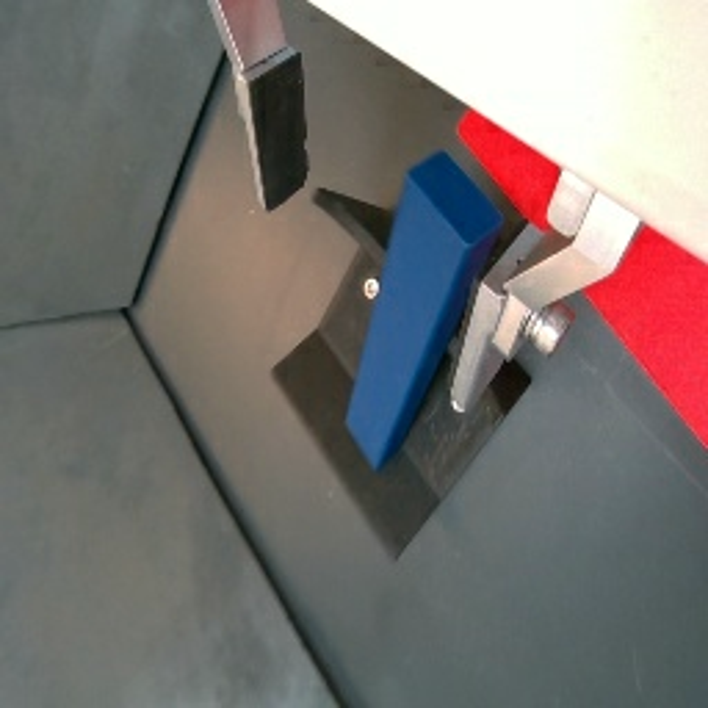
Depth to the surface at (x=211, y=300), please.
0.364 metres
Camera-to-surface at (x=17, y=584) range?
0.338 metres
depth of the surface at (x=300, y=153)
0.162 metres
